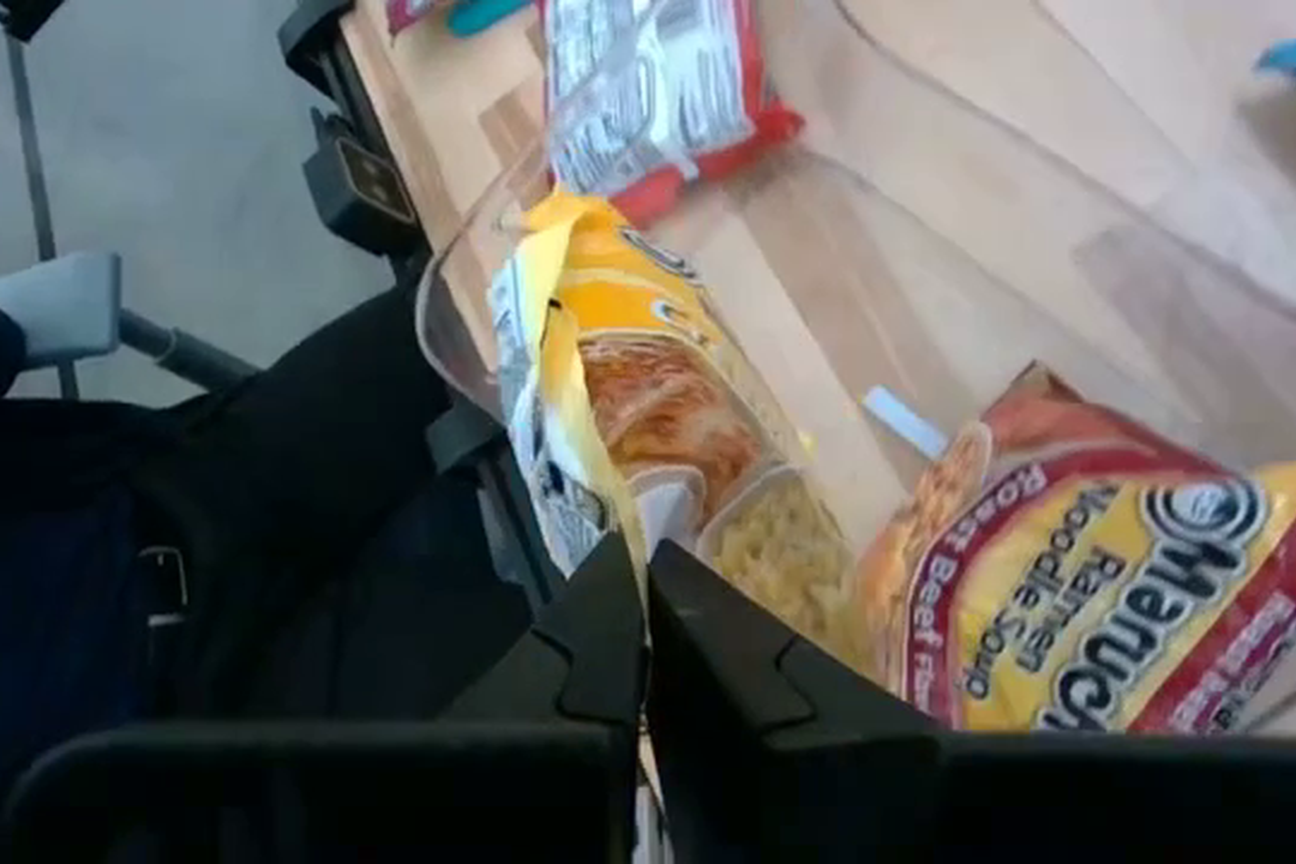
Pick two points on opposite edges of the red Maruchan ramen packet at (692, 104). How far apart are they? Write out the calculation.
Real size ≈ 10.3 cm
Endpoints: (549, 116), (776, 98)
Size in the image = √((776 - 549)² + (116 - 98)²) = 228 px
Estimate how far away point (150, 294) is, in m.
1.96
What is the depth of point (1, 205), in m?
2.40
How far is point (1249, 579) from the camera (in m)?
0.17
